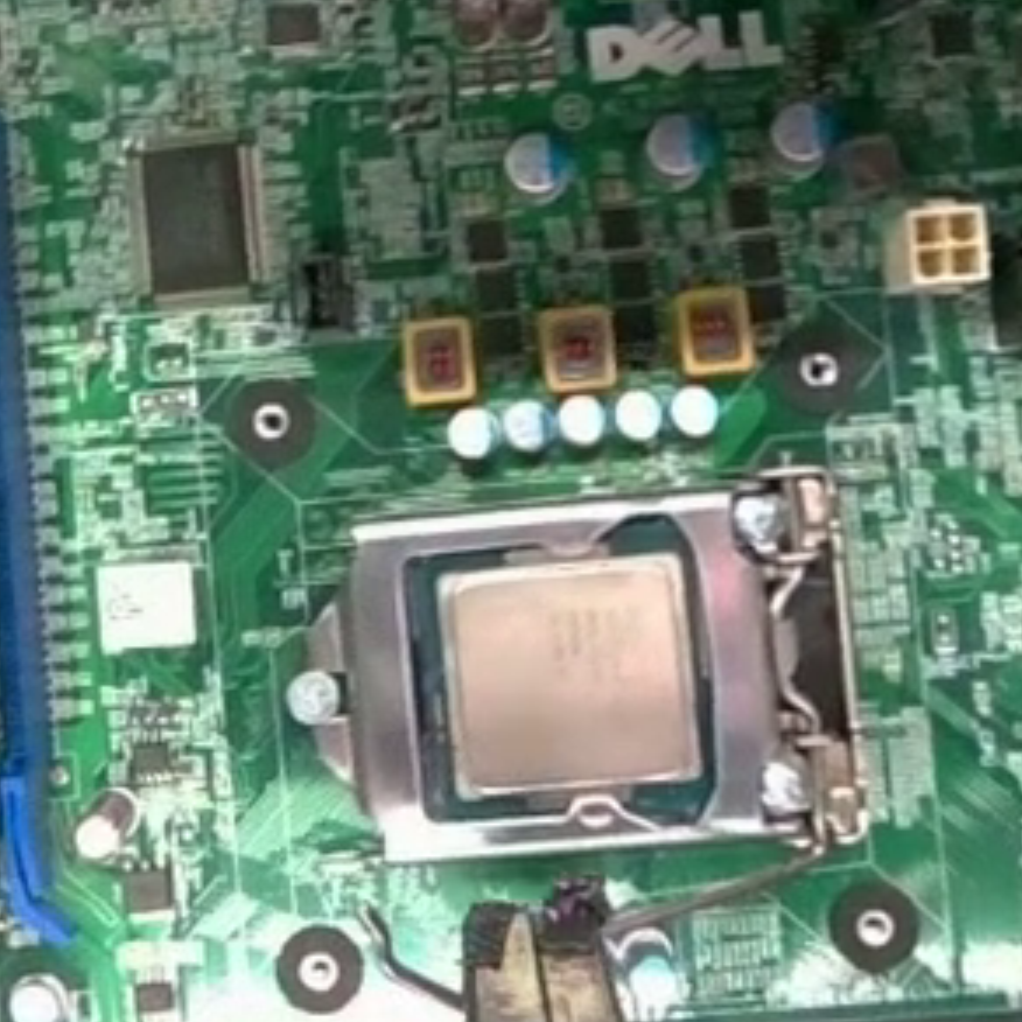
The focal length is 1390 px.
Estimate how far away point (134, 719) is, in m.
0.191
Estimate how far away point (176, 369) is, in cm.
19.3
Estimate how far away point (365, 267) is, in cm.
19.3
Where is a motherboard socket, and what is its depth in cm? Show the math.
Pixel: (579, 677)
Opposite edges: (347, 697), (853, 653)
Apparent size = √((853 - 347)² + (697 - 653)²) = 508 px
Real size ≈ 6.8 cm
Distance = focal length × real size / apparent size = 1390 × 6.8 / 508 = 18.6 cm
